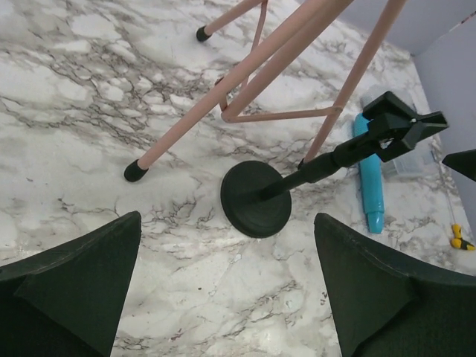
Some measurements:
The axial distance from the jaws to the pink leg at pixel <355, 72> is 19 cm.
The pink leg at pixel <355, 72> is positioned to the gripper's right.
